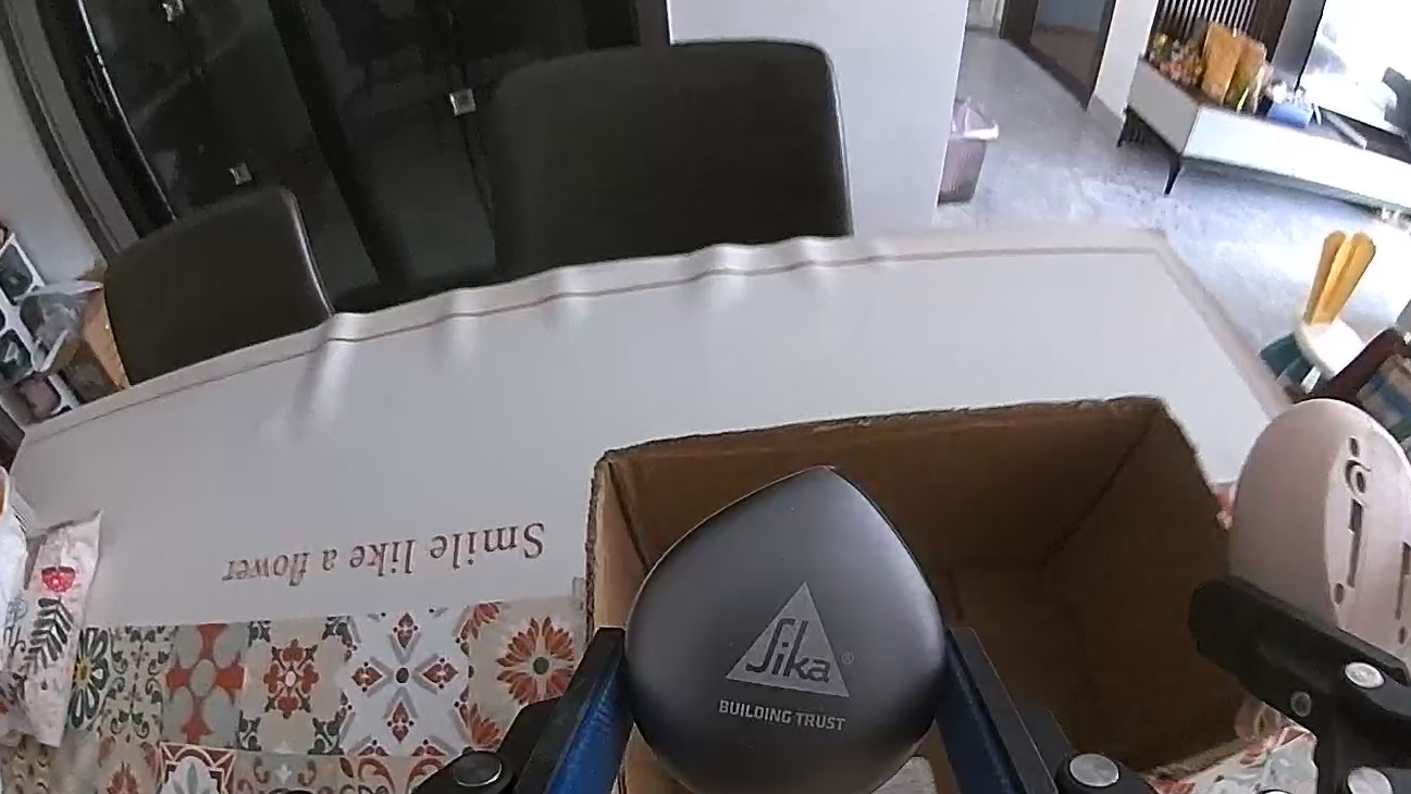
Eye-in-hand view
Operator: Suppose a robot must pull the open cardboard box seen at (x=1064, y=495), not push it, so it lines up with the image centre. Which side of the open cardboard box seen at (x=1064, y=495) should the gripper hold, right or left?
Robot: left
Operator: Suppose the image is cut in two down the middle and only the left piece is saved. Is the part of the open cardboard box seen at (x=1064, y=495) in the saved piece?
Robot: no
